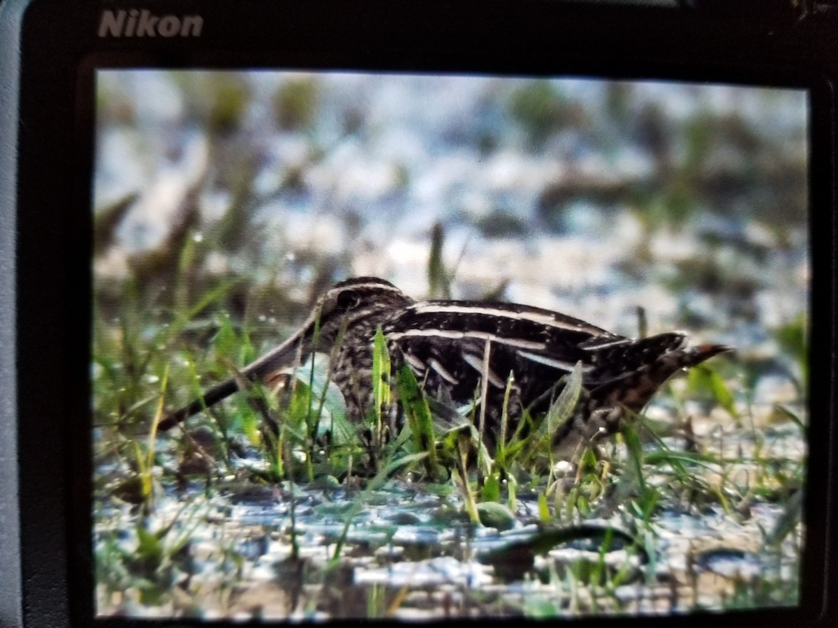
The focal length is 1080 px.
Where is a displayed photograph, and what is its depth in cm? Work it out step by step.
Location: (447, 345)
Edges: (95, 345), (804, 350)
Span in the image = √((804 − 95)² + (350 − 345)²) = 709 px
Actual span ≈ 6.3 cm
Depth = focal length × actual span ÷ span in the image = 1080 × 6.3 ÷ 709 = 9.6 cm
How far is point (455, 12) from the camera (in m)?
0.10
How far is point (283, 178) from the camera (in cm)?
9.5
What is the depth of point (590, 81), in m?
0.10
